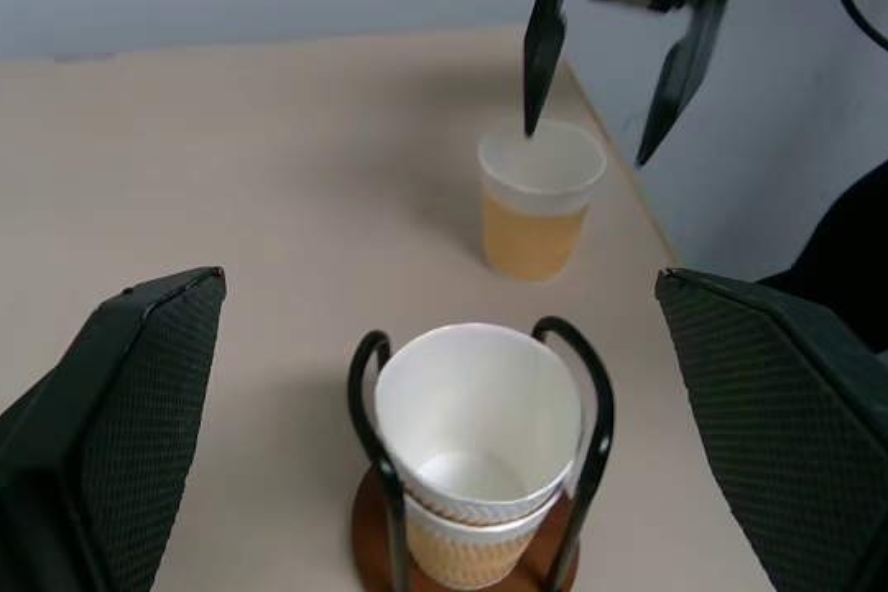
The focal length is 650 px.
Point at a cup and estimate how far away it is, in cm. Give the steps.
Pixel: (543, 196)
Edges: (483, 203), (591, 197)
Apparent size = √((591 − 483)² + (203 − 197)²) = 108 px
True size ≈ 6.0 cm
Depth = focal length × true size / apparent size = 650 × 6.0 / 108 = 36.1 cm
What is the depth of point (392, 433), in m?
0.26
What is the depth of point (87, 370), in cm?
6.7
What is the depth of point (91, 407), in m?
0.06
